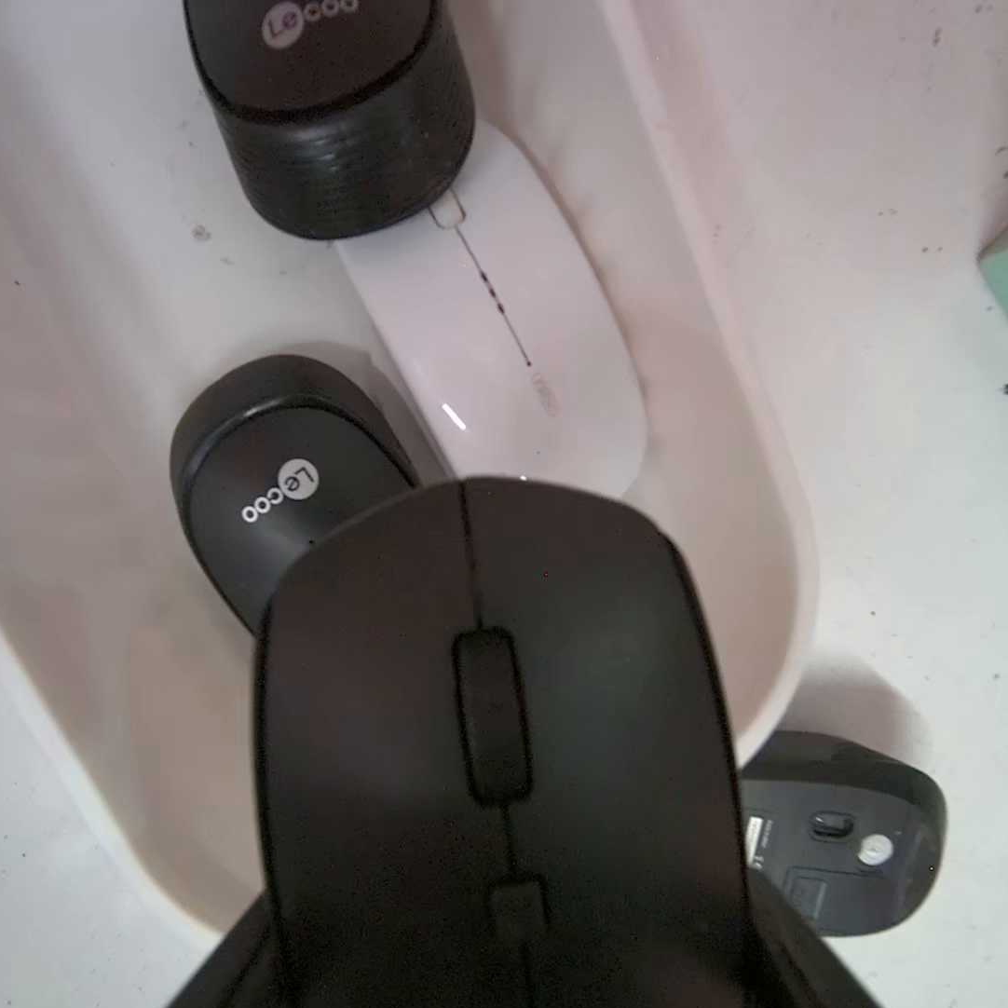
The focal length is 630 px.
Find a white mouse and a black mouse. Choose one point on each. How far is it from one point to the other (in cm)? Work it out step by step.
White mouse: at (477, 285), depth ≈ 15.4 cm
Black mouse: at (502, 824), depth ≈ 7.2 cm
Difference in the image plane ≈ 9.1 cm
Depth difference = 15.4 - 7.2 = 8.2 cm
Distance = √(difference in the image plane² + depth difference²) = √(9.1² + 8.2²) = 12.2 cm
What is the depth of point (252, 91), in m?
0.128
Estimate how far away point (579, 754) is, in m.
0.074
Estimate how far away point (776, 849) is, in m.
0.189
